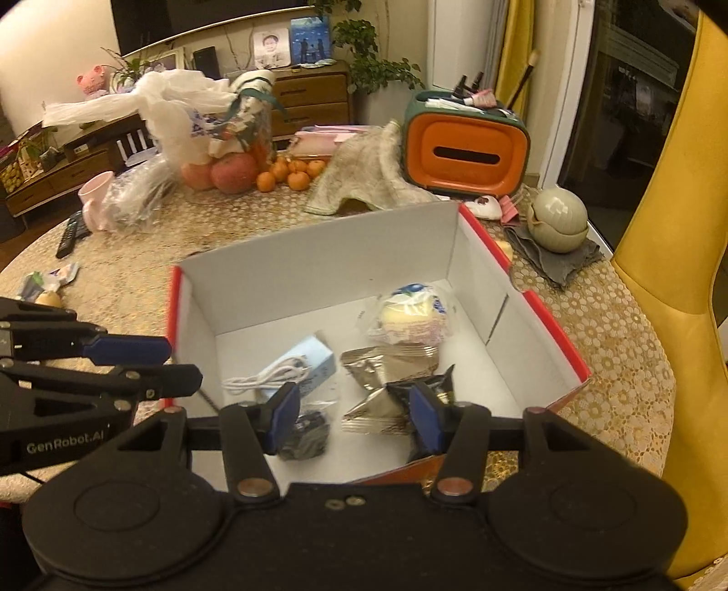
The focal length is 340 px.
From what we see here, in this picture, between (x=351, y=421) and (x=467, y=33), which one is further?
(x=467, y=33)

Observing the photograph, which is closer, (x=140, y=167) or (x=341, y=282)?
(x=341, y=282)

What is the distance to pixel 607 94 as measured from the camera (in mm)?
1047

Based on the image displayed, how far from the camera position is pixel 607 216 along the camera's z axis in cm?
137.1

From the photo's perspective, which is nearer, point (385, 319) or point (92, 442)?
point (92, 442)

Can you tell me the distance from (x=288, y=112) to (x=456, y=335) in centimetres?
150.2

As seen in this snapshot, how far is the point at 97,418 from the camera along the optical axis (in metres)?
0.089

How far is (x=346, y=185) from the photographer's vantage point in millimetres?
507

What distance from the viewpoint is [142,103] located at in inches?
13.59

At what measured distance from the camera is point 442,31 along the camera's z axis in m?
1.105

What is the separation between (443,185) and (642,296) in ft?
1.162

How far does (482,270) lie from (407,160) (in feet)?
0.837

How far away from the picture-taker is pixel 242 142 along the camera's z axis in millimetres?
497

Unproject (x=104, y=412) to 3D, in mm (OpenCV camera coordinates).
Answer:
(-92, 37, 94)

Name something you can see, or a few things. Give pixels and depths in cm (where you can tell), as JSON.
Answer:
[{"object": "silver snack pouch", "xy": [387, 364], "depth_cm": 27.4}, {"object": "yellow chair", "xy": [673, 227]}, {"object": "wrapped yellow bun", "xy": [412, 318], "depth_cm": 30.1}, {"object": "pink mug", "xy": [93, 202], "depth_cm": 46.0}, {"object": "clear bag", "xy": [305, 437]}, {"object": "black snack packet", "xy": [444, 387]}]

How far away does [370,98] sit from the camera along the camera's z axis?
139.8 centimetres

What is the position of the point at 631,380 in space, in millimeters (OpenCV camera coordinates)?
(316, 81, 290)

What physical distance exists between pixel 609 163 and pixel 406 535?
2.445 m
